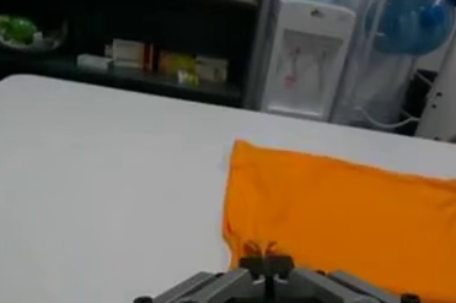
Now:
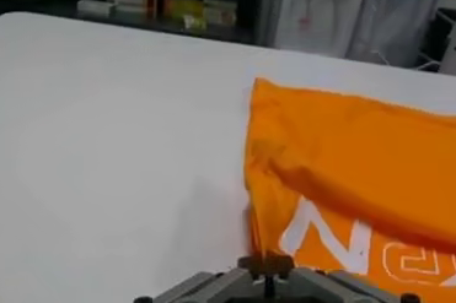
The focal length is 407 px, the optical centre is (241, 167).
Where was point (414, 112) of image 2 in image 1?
[377, 171]
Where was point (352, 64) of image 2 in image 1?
[326, 127]
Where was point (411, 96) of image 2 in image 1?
[376, 156]
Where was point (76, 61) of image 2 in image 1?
[75, 121]
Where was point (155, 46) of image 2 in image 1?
[147, 107]
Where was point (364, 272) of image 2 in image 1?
out of view
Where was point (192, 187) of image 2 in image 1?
[172, 237]
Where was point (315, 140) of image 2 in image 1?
[285, 196]
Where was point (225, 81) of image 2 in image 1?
[208, 141]
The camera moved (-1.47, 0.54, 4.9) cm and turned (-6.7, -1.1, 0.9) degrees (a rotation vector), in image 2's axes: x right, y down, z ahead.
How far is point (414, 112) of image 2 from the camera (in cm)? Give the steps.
Same point in image 1: (377, 171)
Lens distortion: small
With the camera's turn undone = (377, 171) rotated by (6.7, 1.1, -0.9) degrees = (386, 121)
Parallax in x = 386 - 414 = -28 px
Pixels from centre = 386 - 241 = 145 px
Depth = (focal length × move right - pixels from centre × move ahead) / parallax = (407 × (-1.47) - 145 × 4.9) / (-28) = (-598.29 - 710.5) / (-28) = -1308.79 / (-28) = 46.7 cm
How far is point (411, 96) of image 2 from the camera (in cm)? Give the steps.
Same point in image 1: (376, 156)
Lens distortion: small
With the camera's turn undone = (376, 156) rotated by (6.7, 1.1, -0.9) degrees = (386, 106)
Parallax in x = 386 - 411 = -25 px
Pixels from centre = 386 - 241 = 145 px
Depth = (focal length × move right - pixels from centre × move ahead) / parallax = (407 × (-1.47) - 145 × 4.9) / (-25) = (-598.29 - 710.5) / (-25) = -1308.79 / (-25) = 52.4 cm
